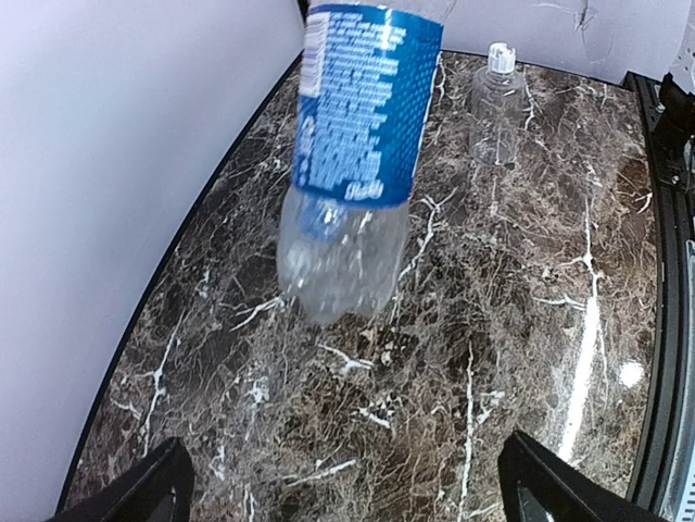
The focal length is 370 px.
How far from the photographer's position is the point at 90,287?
459 mm

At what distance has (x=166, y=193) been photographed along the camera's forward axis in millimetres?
557

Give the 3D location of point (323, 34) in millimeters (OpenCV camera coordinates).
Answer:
(-6, -86, 124)

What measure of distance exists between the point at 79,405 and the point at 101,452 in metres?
0.088

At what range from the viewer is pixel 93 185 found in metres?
0.429

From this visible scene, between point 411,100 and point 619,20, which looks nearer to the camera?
point 411,100

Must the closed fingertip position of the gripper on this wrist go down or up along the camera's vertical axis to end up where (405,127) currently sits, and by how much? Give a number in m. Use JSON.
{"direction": "up", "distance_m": 0.107}

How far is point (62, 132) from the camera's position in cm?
36.1

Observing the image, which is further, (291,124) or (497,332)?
(291,124)

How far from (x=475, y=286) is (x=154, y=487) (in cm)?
41.9

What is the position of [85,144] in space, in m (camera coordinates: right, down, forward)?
(-0.336, -0.156, 0.399)

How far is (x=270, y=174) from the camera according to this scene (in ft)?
1.933

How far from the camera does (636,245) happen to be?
0.399 meters

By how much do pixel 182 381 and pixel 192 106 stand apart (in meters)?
0.433

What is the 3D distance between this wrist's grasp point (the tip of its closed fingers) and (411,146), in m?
0.117

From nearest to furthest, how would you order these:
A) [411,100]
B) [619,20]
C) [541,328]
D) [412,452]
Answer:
[411,100], [412,452], [541,328], [619,20]

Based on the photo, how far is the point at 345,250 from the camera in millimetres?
162

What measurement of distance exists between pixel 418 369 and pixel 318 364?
0.117m

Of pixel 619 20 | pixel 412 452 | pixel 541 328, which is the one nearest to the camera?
pixel 412 452

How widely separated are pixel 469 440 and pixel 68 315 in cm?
54.2

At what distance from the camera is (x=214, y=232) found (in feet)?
1.837

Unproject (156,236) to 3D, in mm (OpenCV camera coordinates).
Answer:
(-298, -42, 561)

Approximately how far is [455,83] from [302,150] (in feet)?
1.907

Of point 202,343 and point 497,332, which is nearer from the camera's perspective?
point 497,332

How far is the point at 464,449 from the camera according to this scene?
0.351 meters

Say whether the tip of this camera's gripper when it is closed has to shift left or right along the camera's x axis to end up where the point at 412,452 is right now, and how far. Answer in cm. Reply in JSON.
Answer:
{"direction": "right", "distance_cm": 7.7}

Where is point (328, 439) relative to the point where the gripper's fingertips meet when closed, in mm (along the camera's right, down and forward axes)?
(-14, 146, 296)
